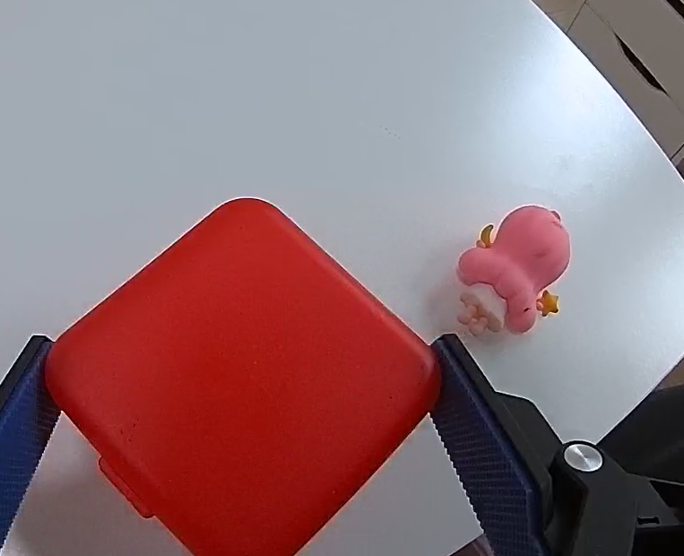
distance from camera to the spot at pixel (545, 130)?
Maybe 9.0 inches.

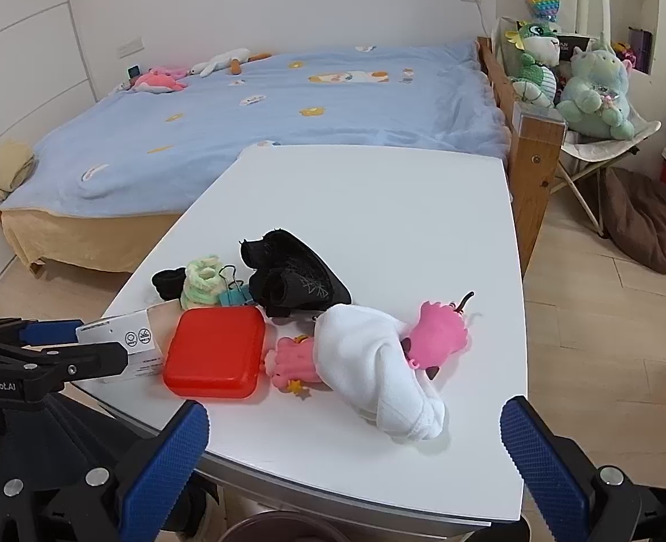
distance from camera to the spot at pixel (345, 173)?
Maybe 15.1 inches.

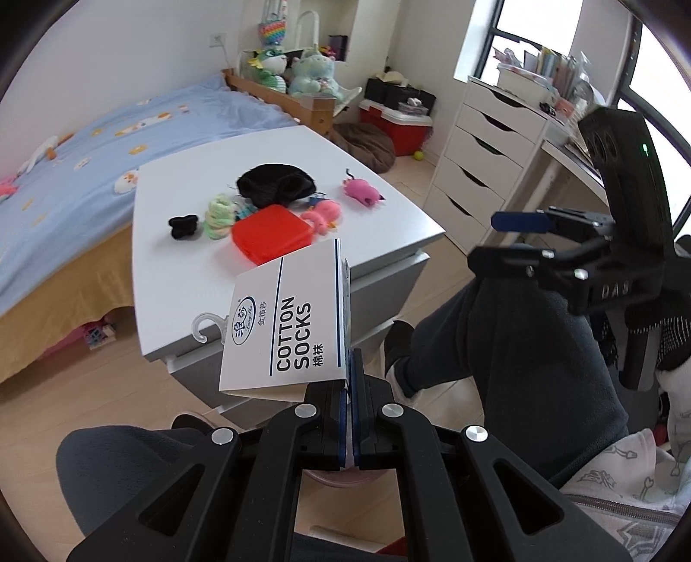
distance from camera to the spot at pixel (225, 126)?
Maybe 24.1 inches.

